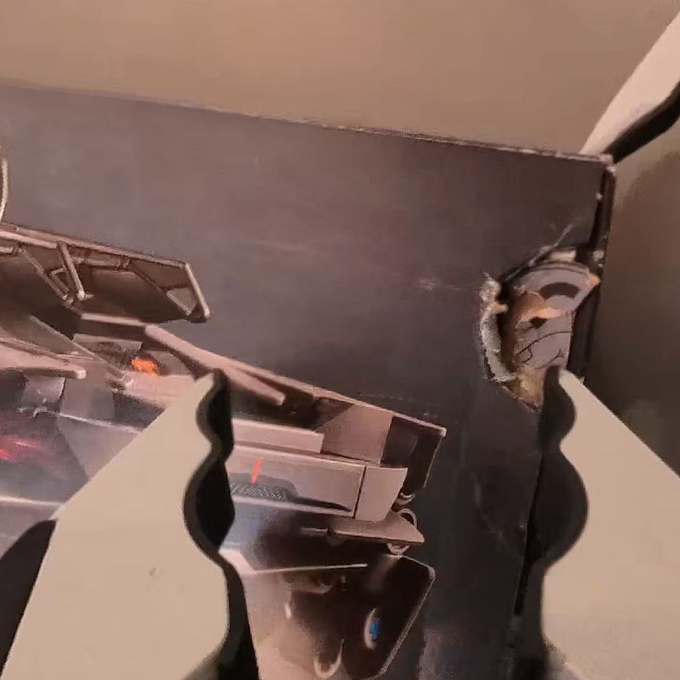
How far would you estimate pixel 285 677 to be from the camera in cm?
14.6

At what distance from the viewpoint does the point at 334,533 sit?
0.493ft

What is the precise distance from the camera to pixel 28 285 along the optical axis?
0.181 meters

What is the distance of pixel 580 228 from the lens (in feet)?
0.502

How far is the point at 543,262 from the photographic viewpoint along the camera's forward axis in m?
0.153

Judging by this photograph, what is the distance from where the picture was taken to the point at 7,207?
0.611ft

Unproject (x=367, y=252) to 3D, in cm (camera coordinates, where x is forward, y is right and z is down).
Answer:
(16.3, 0.8, -2.1)

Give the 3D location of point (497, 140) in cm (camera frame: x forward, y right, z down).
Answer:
(23.3, 5.8, -6.9)

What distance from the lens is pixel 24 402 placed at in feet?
0.574

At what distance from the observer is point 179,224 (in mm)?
175

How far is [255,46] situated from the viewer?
0.852 feet
